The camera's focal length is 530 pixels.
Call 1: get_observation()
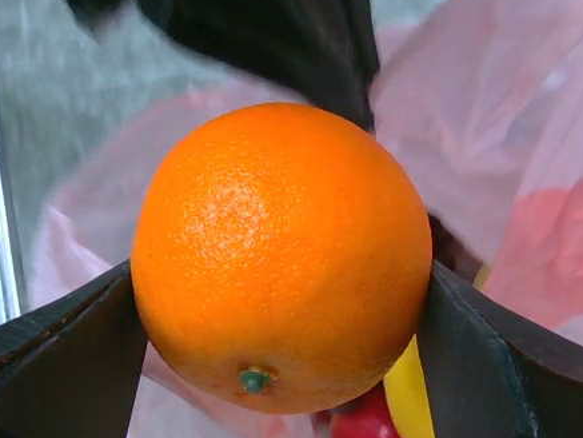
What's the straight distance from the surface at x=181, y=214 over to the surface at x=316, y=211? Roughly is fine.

3 cm

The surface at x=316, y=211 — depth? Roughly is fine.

11 cm

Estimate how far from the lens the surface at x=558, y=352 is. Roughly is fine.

8 cm

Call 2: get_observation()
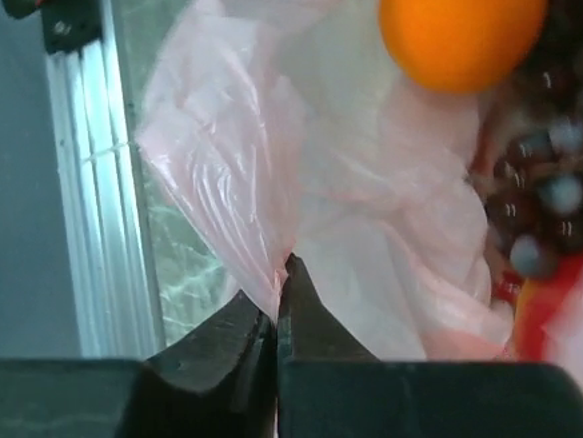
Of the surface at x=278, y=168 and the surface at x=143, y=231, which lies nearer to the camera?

the surface at x=278, y=168

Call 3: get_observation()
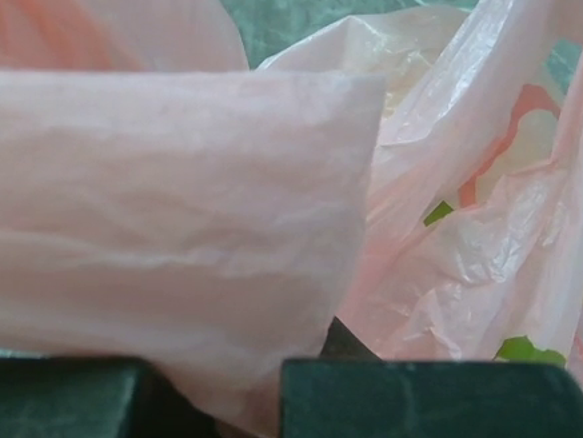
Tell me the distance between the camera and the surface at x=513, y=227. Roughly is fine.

16 cm

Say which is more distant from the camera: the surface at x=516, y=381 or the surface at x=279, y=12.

the surface at x=279, y=12

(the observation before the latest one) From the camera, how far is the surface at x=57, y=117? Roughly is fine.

49 cm

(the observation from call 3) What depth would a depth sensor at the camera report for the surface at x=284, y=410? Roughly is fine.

3 cm

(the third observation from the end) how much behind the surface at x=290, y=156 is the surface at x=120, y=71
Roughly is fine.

36 cm

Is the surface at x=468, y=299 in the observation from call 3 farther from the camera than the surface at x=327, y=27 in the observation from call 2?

no

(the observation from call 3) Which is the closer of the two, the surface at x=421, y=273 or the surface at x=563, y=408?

the surface at x=563, y=408

